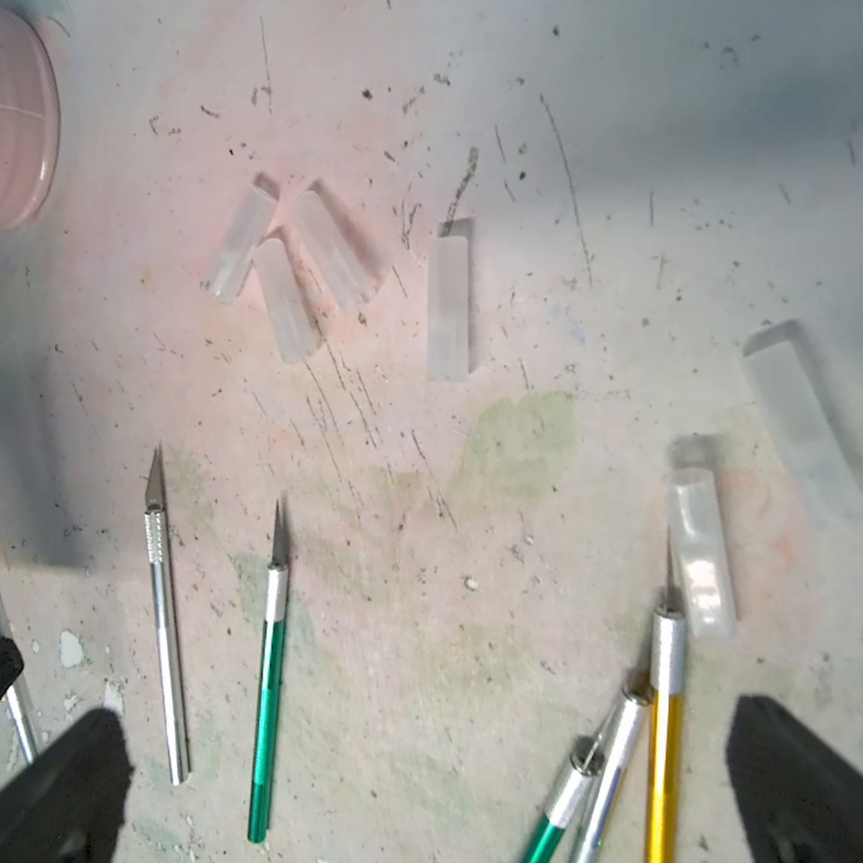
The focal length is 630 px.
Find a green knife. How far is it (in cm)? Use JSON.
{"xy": [278, 551], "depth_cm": 23.9}
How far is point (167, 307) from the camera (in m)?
0.26
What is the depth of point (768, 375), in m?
0.15
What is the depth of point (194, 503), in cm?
26.2
